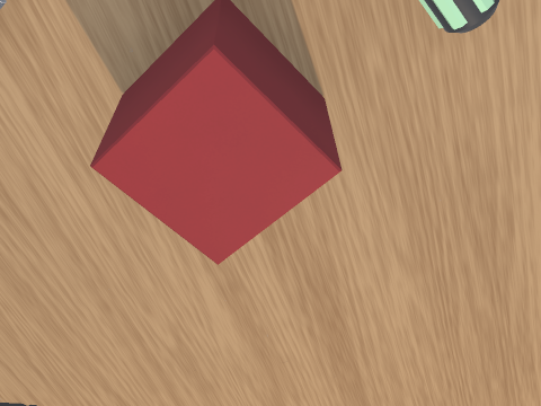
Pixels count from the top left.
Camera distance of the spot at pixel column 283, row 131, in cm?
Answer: 17.7 cm
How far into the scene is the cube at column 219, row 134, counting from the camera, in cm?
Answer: 17.7 cm
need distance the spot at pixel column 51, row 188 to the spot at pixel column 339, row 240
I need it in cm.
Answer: 13.4 cm
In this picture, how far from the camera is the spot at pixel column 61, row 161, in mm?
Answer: 246 mm
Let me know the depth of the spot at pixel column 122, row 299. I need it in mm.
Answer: 292 mm
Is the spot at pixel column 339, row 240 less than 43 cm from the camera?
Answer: yep
